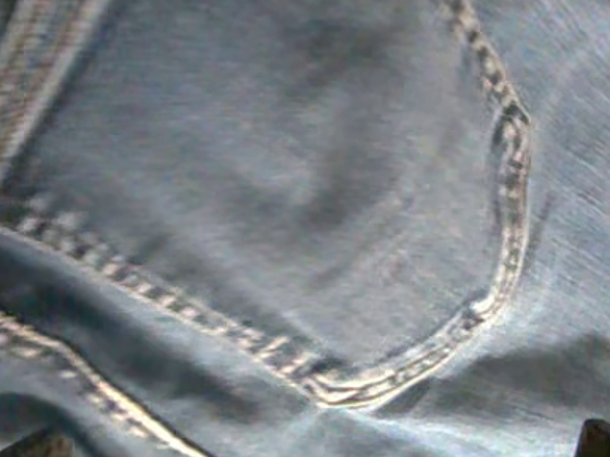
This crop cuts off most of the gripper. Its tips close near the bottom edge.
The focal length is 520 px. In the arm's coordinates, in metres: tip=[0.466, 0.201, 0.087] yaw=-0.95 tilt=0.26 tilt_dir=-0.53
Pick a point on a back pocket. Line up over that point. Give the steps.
Back pocket: at (298, 189)
Where the gripper would land: (273, 303)
Gap right in the image ≈ 0.009 m
Gap up in the image ≈ 0.033 m
Image right, in the arm's axes = (cos(yaw), sin(yaw)) = (cos(-0.95), sin(-0.95)) = (0.582, -0.813)
Image up, in the arm's axes = (-sin(yaw), cos(yaw)) = (0.813, 0.582)
Move = gap right * image right + gap up * image up = 0.009 * (0.582, -0.813) + 0.033 * (0.813, 0.582) = (0.032, 0.012) m
Target = tip + move = (0.466, 0.201) + (0.032, 0.012) = (0.498, 0.213) m
Distance to move = sqrt(0.032^2 + 0.012^2) = 0.034 m
Already lined up (within 0.02 m)? 0.034 >= 0.02, so no
